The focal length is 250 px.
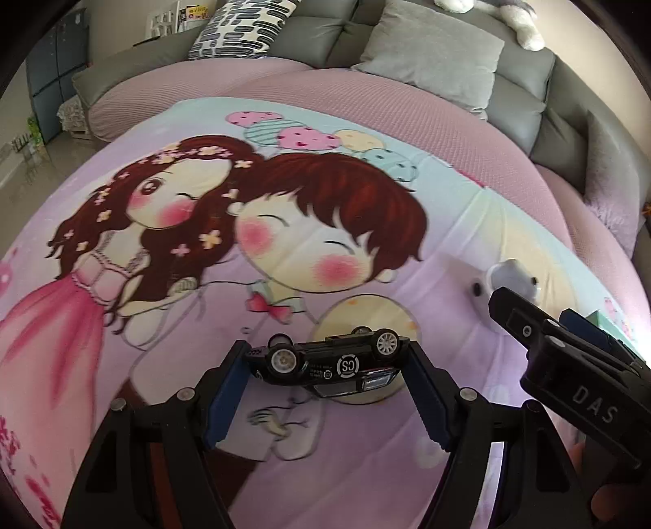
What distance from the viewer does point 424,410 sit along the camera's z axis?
7.8 centimetres

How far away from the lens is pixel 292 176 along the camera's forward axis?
18.0cm

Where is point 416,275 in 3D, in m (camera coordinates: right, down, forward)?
(0.059, -0.003, 0.152)

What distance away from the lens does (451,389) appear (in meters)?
0.072

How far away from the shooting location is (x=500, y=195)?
25.2 centimetres

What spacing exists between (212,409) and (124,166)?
242 mm

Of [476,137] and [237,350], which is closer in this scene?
[237,350]

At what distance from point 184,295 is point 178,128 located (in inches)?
8.56

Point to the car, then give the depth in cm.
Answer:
(329,364), 9.4 cm

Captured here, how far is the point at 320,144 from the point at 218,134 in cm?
10.5

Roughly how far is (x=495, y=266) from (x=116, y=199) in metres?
0.297

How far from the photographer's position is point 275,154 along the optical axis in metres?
0.193

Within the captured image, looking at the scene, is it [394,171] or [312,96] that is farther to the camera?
[312,96]

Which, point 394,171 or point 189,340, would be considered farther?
point 394,171

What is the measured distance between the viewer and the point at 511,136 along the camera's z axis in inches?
21.10

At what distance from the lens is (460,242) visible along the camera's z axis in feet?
0.574

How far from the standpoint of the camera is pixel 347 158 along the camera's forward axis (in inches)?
8.14

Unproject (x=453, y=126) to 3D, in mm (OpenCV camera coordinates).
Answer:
(240, -286, 354)
